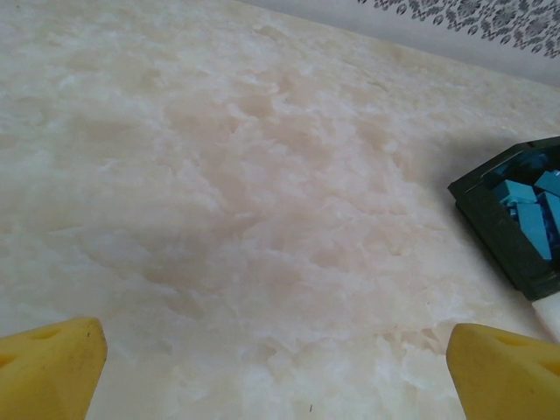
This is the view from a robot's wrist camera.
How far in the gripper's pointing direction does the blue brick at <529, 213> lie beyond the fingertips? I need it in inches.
9.0 inches

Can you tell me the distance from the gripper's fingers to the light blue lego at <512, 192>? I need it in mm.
344 millimeters

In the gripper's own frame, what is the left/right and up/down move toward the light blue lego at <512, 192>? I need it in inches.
right 9.2 inches and down 2.3 inches

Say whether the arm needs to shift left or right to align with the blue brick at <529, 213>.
right

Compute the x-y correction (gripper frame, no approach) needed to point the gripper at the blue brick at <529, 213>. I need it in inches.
right 9.6 inches and down 2.9 inches

